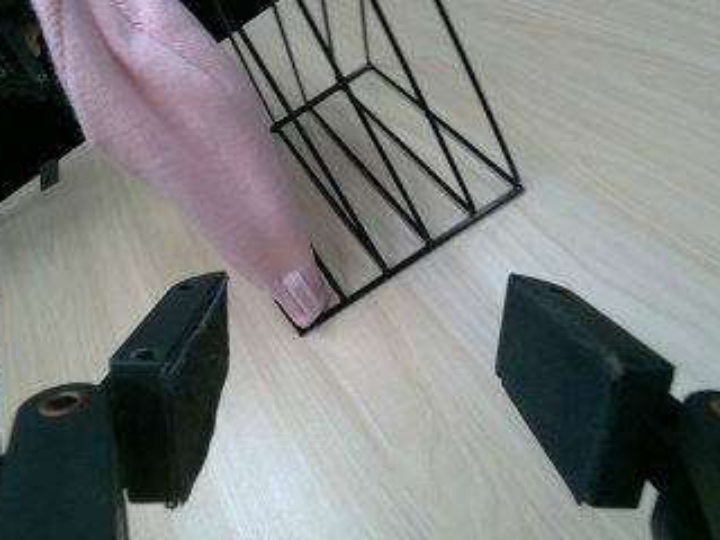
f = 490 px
> Distance of the spot at pixel x=372, y=408 from the lens? [centimetres] A rough figure will do.
26 cm.
> what depth is the spot at pixel x=142, y=95 at
[centimetres] A rough figure will do.
19 cm.
> Which is more close to camera, the spot at pixel x=442, y=43 or the spot at pixel x=556, y=448?
The spot at pixel x=556, y=448.
> Compare the spot at pixel x=154, y=84 with the spot at pixel x=25, y=358: which one is closer to the camera?
The spot at pixel x=154, y=84.
